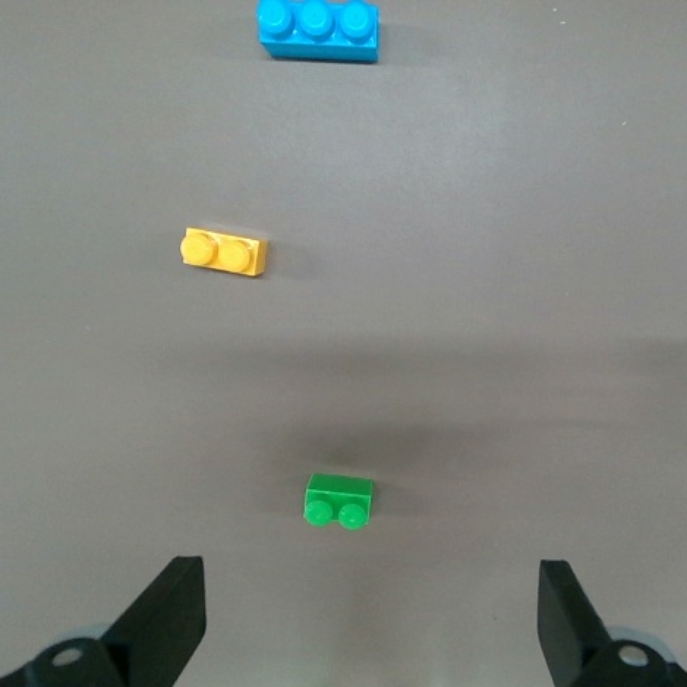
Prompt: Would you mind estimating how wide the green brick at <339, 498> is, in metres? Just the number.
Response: 0.043

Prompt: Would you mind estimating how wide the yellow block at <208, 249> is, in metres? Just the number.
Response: 0.032

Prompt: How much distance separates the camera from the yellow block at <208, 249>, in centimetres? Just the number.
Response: 48.3

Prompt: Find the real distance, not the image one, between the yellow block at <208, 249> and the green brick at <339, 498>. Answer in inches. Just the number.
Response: 10.2

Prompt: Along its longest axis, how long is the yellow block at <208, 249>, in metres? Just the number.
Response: 0.070

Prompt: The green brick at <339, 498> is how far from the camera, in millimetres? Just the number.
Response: 551

